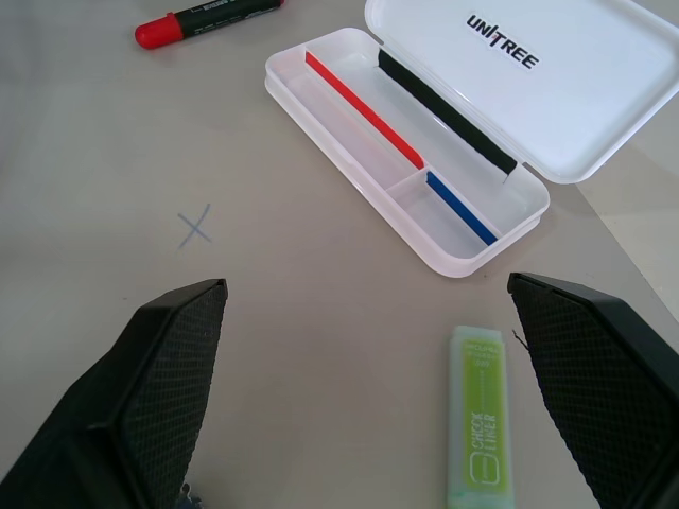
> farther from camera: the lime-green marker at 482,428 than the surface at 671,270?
No.
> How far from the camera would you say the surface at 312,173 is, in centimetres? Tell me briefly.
The estimated depth of the surface at 312,173 from the camera is 26.1 cm.
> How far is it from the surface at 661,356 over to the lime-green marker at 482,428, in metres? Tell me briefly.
The distance of the surface at 661,356 from the lime-green marker at 482,428 is about 0.132 m.
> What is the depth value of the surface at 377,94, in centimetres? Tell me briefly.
The surface at 377,94 is at a depth of 30.5 cm.
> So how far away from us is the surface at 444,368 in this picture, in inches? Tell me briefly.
The surface at 444,368 appears at a camera distance of 8.1 in.
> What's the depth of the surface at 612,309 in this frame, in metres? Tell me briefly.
Relative to the camera, the surface at 612,309 sits at a depth of 0.072 m.
